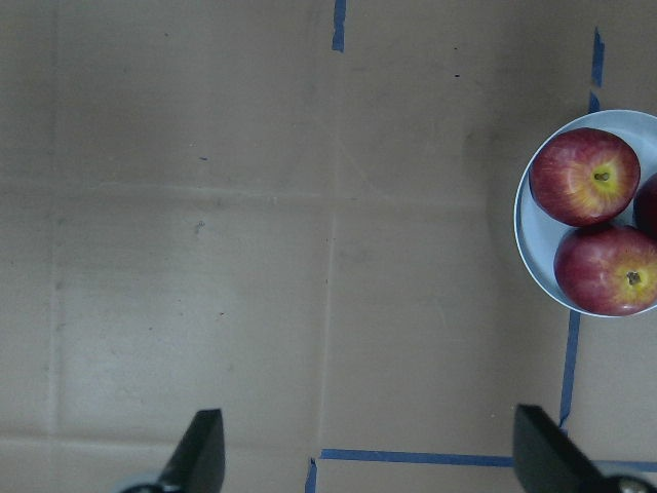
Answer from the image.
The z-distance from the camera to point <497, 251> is 0.44 metres.
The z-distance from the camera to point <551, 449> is 0.12 metres.
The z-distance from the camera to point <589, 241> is 0.38 metres.
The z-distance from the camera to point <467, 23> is 0.42 metres.
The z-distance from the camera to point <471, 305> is 0.44 metres.
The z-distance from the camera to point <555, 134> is 0.41 metres.
